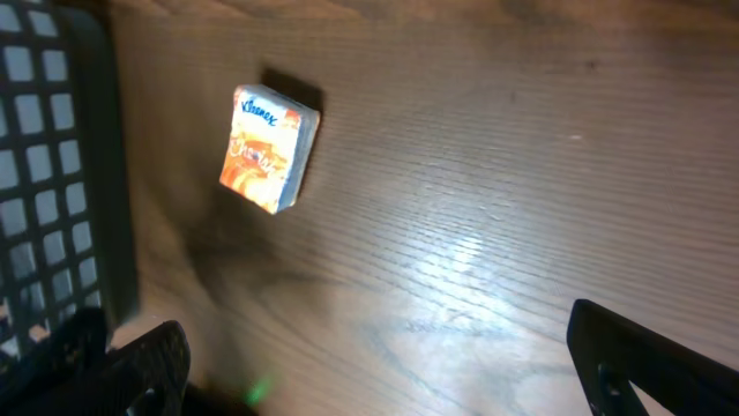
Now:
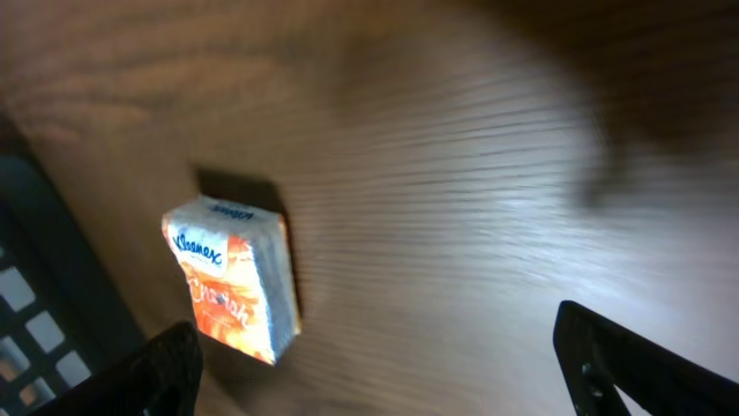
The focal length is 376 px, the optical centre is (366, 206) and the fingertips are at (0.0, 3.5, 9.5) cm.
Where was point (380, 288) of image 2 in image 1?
[365, 179]
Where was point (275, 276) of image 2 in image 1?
[302, 151]
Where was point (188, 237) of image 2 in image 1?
[256, 103]
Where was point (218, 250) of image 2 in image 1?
[277, 116]
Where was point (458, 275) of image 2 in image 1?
[422, 178]
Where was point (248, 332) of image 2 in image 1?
[269, 183]
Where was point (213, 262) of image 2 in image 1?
[268, 124]
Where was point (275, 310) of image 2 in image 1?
[293, 173]
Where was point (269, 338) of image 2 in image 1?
[281, 192]
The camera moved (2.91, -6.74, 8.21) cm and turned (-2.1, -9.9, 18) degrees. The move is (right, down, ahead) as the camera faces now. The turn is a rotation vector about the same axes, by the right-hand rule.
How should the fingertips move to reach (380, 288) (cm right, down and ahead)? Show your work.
Match in image 1: (365, 179)
Lens distortion: small
Without the rotation = (365, 179) rotated by (2.1, 9.9, -18) degrees = (419, 156)
Shift in y = 156 − 288 = -132 px
Pixels from centre = 156 − 206 = -50 px
Depth = (focal length × move down − pixels from centre × move ahead) / shift = (376 × (-6.74) − (-50) × 8.21) / (-132) = (-2534.24 − (-410.5)) / (-132) = -2123.74 / (-132) = 16.1 cm
Right of the camera = (x − centre x) × depth / focal length = (380 − 366) × 16.1 / 376 = 0.6 cm
Down from the camera = (y − centre y) × depth / focal length = (288 − 206) × 16.1 / 376 = 3.5 cm
Offset = (right, down, depth) − fingertips = (0.6, 3.5, 16.1) − (0.0, 3.5, 9.5) = (0.6, 0.0, 6.6) cm
Between the fingers? no
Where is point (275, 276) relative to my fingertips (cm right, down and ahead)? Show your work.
Match in image 1: (302, 151)
Lens distortion: small
Without the rotation = (302, 151) rotated by (2.1, 9.9, -18) degrees = (351, 150)
Shift in y = 150 − 276 = -126 px
Pixels from centre = 150 − 206 = -56 px
Depth = (focal length × move down − pixels from centre × move ahead) / shift = (376 × (-6.74) − (-56) × 8.21) / (-126) = (-2534.24 − (-459.76)) / (-126) = -2074.48 / (-126) = 16.5 cm
Right of the camera = (x − centre x) × depth / focal length = (275 − 366) × 16.5 / 376 = -4.0 cm
Down from the camera = (y − centre y) × depth / focal length = (276 − 206) × 16.5 / 376 = 3.1 cm
Offset = (right, down, depth) − fingertips = (-4.0, 3.1, 16.5) − (0.0, 3.5, 9.5) = (-4.0, -0.4, 7.0) cm
Between the fingers? no
